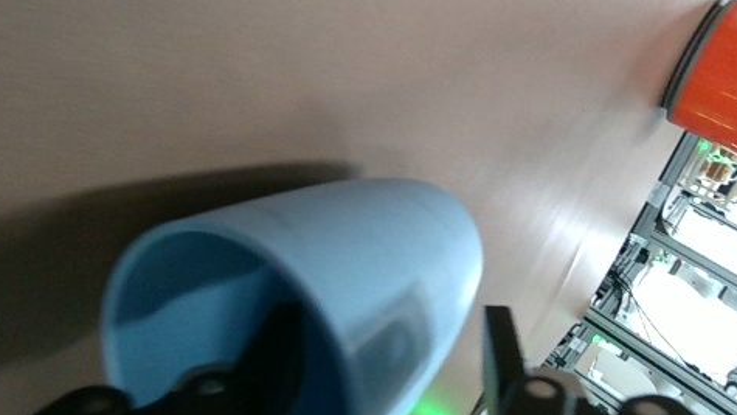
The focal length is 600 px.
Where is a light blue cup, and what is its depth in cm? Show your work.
Pixel: (379, 255)
Edge pixels: (180, 219), (419, 394)
Size in the image = √((419 − 180)² + (394 − 219)²) = 296 px
Actual size ≈ 7.4 cm
Distance = focal length × actual size ÷ size in the image = 600 × 7.4 ÷ 296 = 15.0 cm
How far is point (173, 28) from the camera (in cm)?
13.0
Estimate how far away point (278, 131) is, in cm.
17.6
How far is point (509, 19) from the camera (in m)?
0.270
